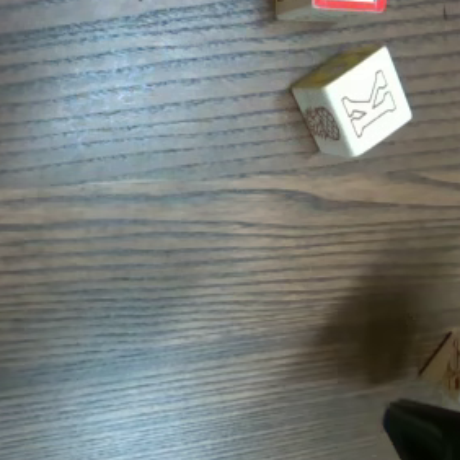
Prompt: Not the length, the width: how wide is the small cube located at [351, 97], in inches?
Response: 1.5 in

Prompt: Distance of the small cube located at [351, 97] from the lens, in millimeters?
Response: 194 mm

